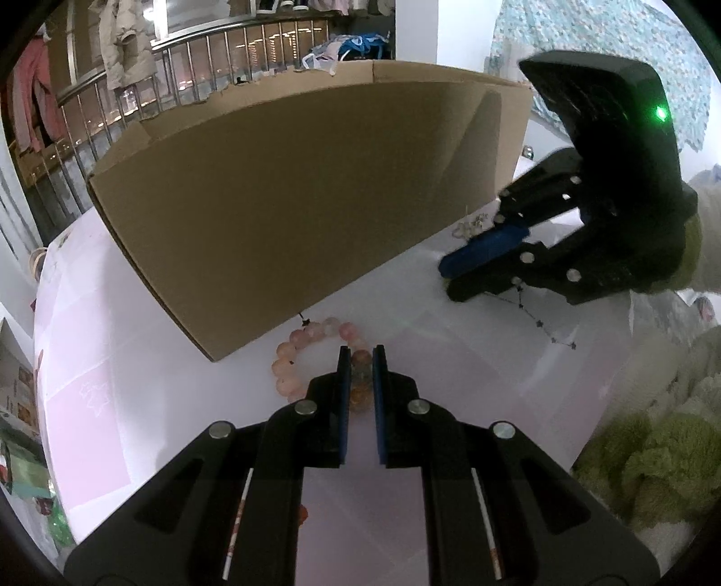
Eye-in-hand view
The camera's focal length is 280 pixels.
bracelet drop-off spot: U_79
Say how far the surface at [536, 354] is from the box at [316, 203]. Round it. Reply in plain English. Straight line: 6 in.
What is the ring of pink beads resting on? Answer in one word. Table
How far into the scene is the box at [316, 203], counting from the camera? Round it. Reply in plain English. Somewhere near 4 in.
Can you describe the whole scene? A gripper points down at a pale table where a ring of pink beads lies in front of a large brown cardboard piece. Another black gripper with a green light reaches in from the right, near a thin dark chain. Behind the table are a metal railing and hanging clothes.
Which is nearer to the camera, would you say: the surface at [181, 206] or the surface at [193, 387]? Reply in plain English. The surface at [181, 206] is nearer.
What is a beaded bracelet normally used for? It is worn around the wrist as jewellery.
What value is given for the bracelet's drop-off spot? U_79
